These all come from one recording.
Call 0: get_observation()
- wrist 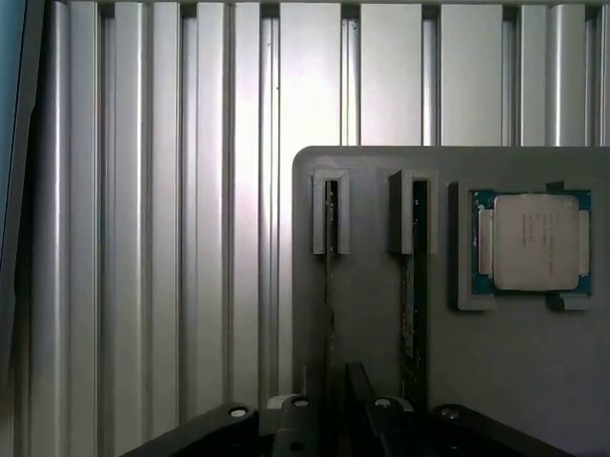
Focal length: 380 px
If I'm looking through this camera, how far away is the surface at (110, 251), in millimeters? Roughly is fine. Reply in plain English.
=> Somewhere near 185 millimeters.
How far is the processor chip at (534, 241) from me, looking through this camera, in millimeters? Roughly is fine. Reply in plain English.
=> Roughly 162 millimeters.
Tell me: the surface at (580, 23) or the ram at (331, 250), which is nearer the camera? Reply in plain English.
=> the ram at (331, 250)
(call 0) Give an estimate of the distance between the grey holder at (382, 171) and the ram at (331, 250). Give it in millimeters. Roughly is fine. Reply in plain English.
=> Roughly 47 millimeters in a straight line.
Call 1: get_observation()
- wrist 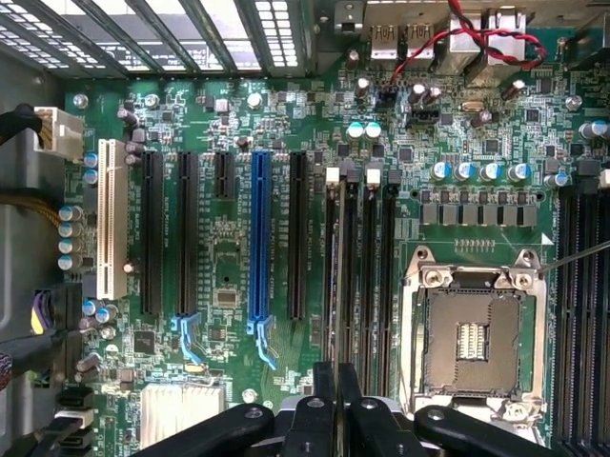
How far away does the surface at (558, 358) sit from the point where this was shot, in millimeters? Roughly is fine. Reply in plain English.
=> The depth is 201 millimeters.
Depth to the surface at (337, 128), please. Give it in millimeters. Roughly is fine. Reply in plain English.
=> The depth is 206 millimeters.
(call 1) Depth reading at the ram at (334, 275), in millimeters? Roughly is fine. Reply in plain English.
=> Close to 206 millimeters.
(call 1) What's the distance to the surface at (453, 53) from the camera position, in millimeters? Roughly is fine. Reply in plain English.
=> The camera is 177 millimeters from the surface at (453, 53).
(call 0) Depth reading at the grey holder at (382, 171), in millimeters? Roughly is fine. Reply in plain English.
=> 175 millimeters.
